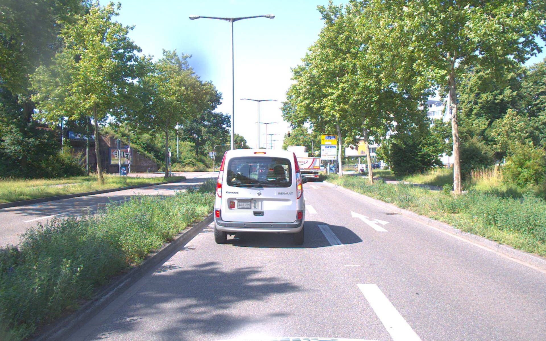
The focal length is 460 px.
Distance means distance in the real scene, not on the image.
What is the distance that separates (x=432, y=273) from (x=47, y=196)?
1774cm

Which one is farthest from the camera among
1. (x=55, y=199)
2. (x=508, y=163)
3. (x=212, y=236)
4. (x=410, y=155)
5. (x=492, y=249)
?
(x=410, y=155)

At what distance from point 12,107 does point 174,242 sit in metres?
39.0

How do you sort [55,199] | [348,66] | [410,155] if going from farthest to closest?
[410,155] > [348,66] > [55,199]

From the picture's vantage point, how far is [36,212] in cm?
1472

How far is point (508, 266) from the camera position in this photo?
7056 mm

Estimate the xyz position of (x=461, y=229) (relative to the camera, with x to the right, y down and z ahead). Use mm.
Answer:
(4231, 1349, 10543)

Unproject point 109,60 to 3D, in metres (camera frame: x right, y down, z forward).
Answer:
(-9.73, -5.93, 26.58)

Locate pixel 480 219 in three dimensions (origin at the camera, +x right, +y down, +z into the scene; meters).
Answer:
(4.36, 1.06, 9.88)

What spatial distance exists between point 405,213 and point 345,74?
17.2m

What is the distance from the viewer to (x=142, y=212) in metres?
8.73

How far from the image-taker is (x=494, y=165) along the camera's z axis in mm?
32677

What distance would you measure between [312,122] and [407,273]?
51118mm

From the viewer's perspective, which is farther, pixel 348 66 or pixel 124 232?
pixel 348 66

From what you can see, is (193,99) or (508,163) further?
(193,99)

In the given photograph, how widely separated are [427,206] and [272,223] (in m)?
8.37

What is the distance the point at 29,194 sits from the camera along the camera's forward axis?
64.0 ft

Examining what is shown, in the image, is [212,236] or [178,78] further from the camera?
[178,78]

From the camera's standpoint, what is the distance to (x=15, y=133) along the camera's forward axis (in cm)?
4043

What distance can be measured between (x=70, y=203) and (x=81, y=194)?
4908 mm

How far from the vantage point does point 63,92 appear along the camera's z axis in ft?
88.5

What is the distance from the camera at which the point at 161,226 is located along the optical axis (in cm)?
818

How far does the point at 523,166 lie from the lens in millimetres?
26129
